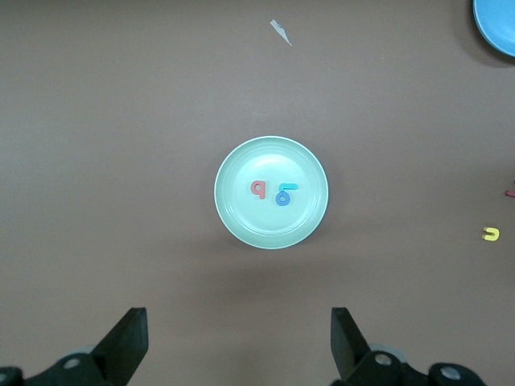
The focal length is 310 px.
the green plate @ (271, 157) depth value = 55 cm.
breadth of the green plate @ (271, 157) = 20 cm.
